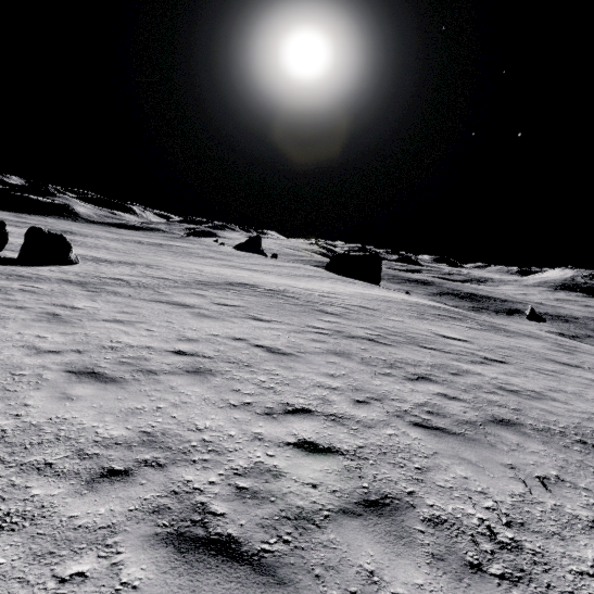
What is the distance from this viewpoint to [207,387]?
6.07 meters

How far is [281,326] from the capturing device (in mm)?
11625

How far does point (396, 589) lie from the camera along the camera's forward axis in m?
2.76

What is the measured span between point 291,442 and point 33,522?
2.72 meters

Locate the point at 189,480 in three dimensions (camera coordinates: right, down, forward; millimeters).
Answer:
(-1119, 1929, 3677)

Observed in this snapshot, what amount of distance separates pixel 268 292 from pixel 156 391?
15.1 meters

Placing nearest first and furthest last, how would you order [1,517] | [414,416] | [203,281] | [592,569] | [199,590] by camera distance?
[199,590] < [1,517] < [592,569] < [414,416] < [203,281]

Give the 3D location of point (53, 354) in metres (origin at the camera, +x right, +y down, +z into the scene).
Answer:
(-4.44, 1.06, 6.54)

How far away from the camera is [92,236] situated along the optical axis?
2643 inches

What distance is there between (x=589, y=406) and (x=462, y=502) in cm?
702

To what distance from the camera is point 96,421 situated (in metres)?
4.53

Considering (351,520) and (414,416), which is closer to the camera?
(351,520)

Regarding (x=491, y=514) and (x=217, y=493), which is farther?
(x=491, y=514)

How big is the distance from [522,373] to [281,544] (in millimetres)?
10671

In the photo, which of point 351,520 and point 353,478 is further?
point 353,478

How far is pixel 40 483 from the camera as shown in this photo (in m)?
3.38

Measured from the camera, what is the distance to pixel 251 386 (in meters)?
6.39

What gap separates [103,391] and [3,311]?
5.78 metres

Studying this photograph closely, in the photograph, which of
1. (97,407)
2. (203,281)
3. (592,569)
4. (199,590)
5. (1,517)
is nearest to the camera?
(199,590)

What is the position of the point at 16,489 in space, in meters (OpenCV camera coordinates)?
(-2.55, 1.76, 3.27)

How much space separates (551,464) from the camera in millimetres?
5160

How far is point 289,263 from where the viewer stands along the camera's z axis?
7223 centimetres

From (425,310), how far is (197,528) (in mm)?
24393
